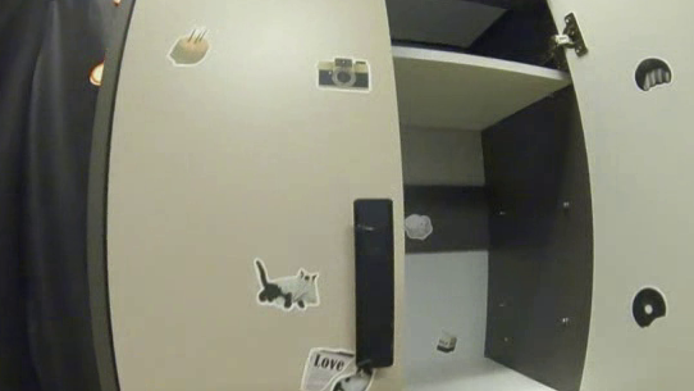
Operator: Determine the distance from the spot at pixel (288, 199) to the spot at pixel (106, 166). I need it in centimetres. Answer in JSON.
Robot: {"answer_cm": 15}
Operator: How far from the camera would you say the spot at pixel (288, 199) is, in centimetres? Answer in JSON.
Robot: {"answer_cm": 31}
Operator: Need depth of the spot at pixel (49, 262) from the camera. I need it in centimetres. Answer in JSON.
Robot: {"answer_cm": 64}
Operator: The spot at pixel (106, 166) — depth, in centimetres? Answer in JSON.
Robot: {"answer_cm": 29}
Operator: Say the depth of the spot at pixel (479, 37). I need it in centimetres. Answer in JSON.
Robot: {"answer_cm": 60}
